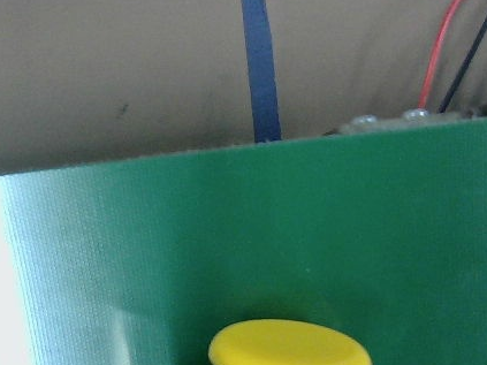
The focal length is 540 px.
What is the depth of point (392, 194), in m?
0.15
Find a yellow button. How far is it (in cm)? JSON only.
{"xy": [286, 364], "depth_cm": 12.5}
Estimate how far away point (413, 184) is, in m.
0.14
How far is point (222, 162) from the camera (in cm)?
14.4
